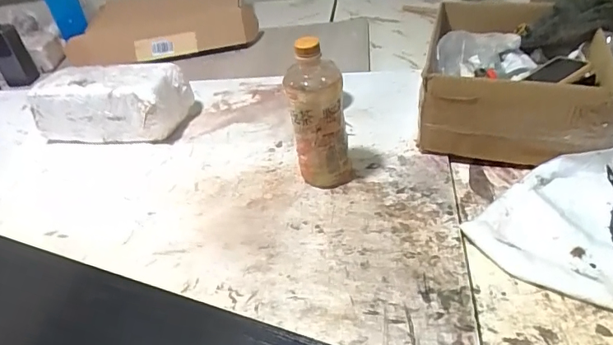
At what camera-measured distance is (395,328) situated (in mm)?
460

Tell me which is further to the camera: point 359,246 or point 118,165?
point 118,165

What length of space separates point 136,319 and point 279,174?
32.6 cm

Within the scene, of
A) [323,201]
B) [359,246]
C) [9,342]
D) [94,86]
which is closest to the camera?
[9,342]

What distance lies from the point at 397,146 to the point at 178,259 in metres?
0.357

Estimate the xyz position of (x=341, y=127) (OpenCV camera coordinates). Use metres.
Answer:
(0.045, -0.058, 0.608)

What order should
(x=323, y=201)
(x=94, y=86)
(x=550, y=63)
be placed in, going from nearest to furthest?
(x=323, y=201) → (x=550, y=63) → (x=94, y=86)

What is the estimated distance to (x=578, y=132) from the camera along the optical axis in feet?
1.940

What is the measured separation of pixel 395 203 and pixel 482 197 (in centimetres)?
11.6

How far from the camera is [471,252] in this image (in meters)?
0.540

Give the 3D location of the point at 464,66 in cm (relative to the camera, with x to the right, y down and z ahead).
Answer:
(22.3, -15.0, 66.1)

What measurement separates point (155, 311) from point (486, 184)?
444mm

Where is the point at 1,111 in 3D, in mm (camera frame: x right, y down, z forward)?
(-686, -137, 1087)

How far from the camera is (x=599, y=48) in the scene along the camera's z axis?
2.171 feet

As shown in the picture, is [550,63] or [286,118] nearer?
[550,63]

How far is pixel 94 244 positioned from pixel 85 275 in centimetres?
14.6

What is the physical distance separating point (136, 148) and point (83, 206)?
157 mm

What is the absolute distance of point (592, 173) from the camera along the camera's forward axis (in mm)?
592

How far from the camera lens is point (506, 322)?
46.5 cm

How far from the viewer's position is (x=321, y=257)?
21.91 inches

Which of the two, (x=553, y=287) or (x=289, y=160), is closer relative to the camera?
(x=553, y=287)

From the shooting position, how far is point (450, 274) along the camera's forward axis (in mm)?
503

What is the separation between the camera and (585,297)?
0.471 m
